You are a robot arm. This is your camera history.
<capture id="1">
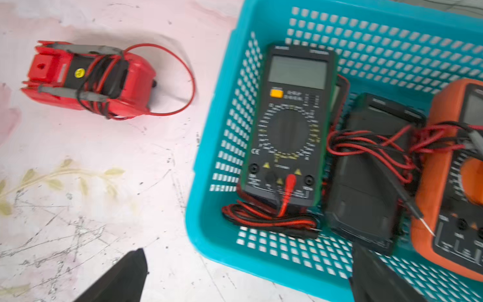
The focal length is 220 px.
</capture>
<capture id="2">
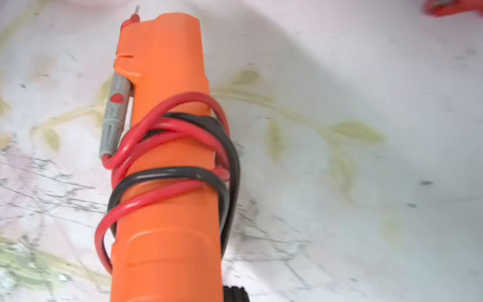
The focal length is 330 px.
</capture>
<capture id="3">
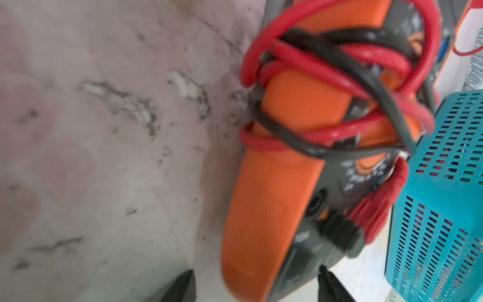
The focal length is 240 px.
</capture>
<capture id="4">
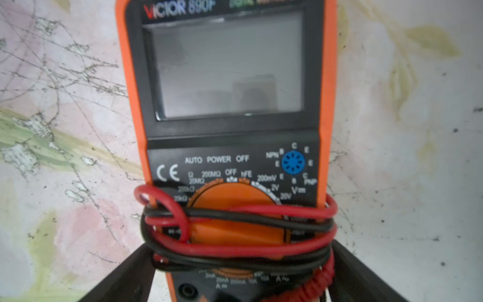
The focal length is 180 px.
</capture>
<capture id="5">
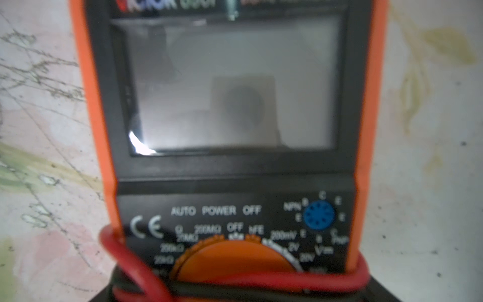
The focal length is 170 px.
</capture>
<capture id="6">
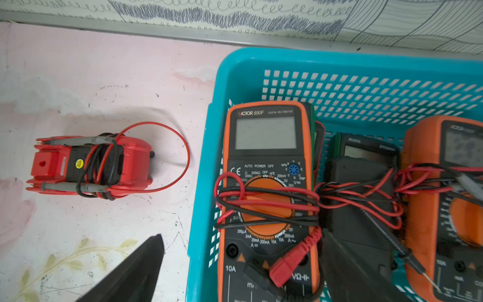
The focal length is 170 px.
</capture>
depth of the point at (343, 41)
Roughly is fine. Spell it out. Three hundred millimetres
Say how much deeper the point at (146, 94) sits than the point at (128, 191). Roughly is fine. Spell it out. Ninety millimetres
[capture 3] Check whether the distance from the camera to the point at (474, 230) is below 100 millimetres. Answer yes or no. No
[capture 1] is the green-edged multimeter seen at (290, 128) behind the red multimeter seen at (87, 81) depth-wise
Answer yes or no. No
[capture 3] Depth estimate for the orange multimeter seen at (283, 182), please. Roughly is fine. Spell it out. Seventy-three millimetres
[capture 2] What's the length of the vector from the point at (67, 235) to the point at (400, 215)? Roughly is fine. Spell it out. Two hundred thirteen millimetres
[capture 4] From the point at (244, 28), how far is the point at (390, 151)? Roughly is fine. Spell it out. One hundred three millimetres
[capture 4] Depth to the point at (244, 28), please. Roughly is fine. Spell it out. Sixty-three millimetres
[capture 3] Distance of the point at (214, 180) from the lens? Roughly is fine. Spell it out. Eighty-seven millimetres
